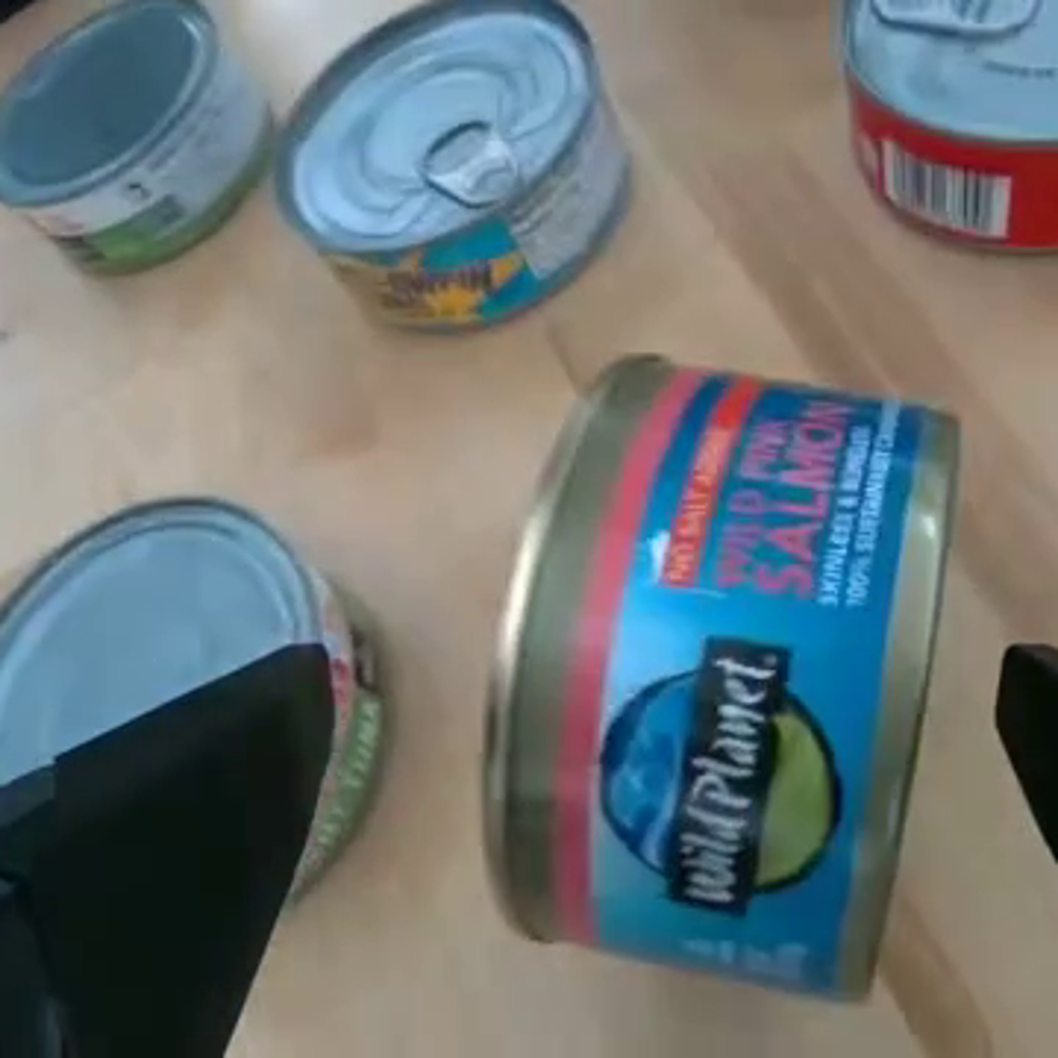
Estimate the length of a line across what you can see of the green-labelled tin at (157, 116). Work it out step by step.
Real size ≈ 7.9 cm
Edges: (24, 217), (238, 56)
Size in pixels = √((238 - 24)² + (217 - 56)²) = 268 px
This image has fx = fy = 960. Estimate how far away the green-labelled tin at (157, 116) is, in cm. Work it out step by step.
Distance from the camera = focal length · real size / size in pixels = 960 · 7.9 / 268 = 28.3 cm
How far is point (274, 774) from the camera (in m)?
0.091
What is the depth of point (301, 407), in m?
0.246
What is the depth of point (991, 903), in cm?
15.0
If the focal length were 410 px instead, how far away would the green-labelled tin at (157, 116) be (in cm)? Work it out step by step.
Distance from the camera = focal length · real size / size in pixels = 410 · 7.9 / 268 = 12.1 cm
